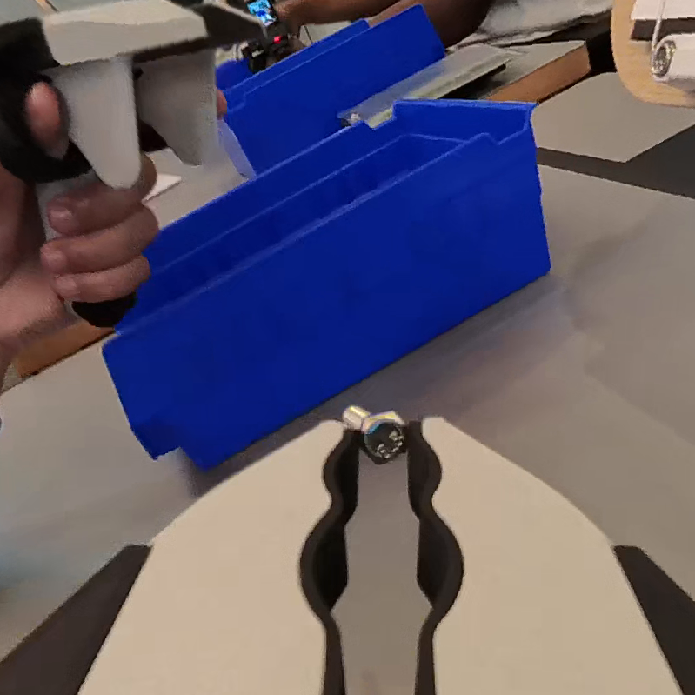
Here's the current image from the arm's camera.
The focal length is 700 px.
Input: What distance is point (416,257) from the camera at, in cm? Answer in a sentence.
Output: In camera coordinates, point (416,257) has a depth of 43.5 cm.
Input: What distance is the silver bolt located at (381,436) from the camera at, in cm? Answer in a sentence.
Output: In camera coordinates, the silver bolt located at (381,436) has a depth of 13.8 cm.
Input: What distance is point (5,4) from the camera at, in cm? Answer in a sentence.
Output: In camera coordinates, point (5,4) has a depth of 462.0 cm.
